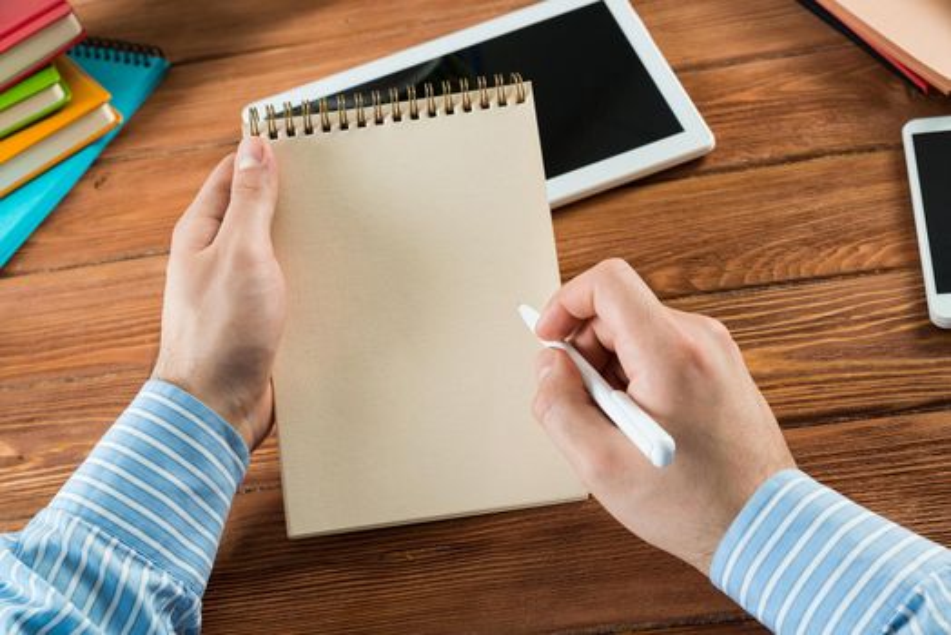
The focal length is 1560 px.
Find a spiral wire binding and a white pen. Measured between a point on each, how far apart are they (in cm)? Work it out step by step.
Spiral wire binding: pixel (380, 109), depth ~ 83.9 cm
White pen: pixel (614, 401), depth ~ 69.9 cm
Gap in the image plane ~ 18.8 cm
Depth gap = 83.9 - 69.9 = 14.0 cm
Distance = sqrt(gap in the image plane**2 + depth gap**2) = sqrt(18.8**2 + 14.0**2) = 23.4 cm
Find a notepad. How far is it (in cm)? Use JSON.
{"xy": [412, 312], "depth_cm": 80.9}
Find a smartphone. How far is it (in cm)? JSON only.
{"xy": [931, 207], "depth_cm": 84.9}
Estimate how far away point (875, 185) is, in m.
0.873
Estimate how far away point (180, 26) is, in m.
1.014
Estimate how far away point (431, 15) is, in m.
0.976
